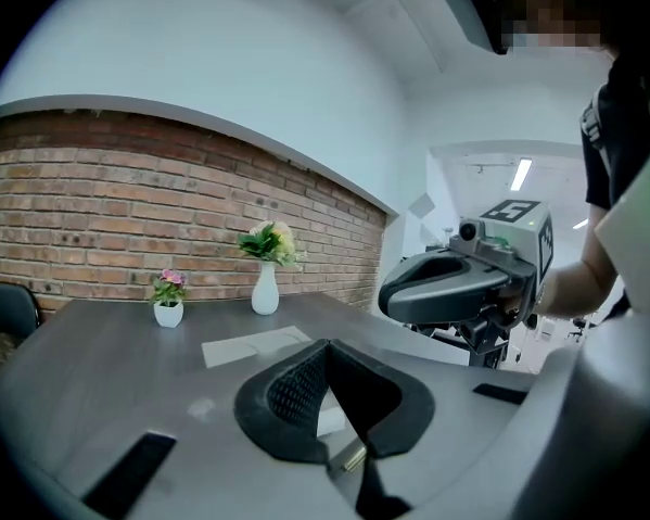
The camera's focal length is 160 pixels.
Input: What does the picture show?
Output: A wide-angle view from a gripper over a grey table with two flower arrangements in white containers, a brick wall behind, and a person holding a device on the right.
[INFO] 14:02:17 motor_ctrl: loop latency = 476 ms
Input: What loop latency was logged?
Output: 476 ms
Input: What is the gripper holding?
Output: Nothing clearly visible
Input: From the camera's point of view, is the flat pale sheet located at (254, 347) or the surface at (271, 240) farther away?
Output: The surface at (271, 240).
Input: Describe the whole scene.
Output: A black gripper is in the foreground above a dark grey table with a pale flat sheet and two white containers of flowers on it. A brick wall with a white wall above it runs behind the table. On the right, a person in a dark short-sleeved top holds a grey and white device with a black-and-white marker, in a brightly lit white room.
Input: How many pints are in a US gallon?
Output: There are 8 pints in a US gallon.
